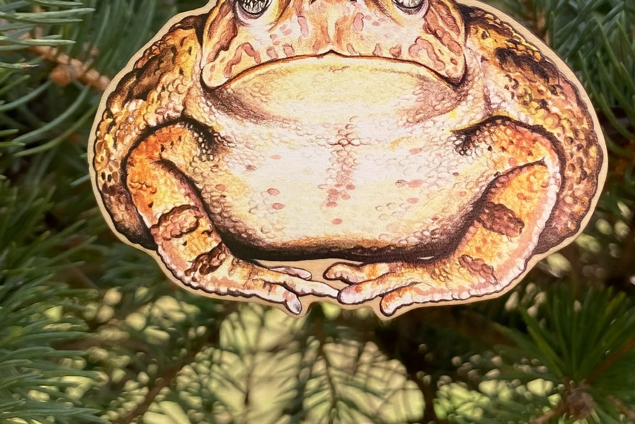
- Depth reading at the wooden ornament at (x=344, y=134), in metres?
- roughly 0.188m
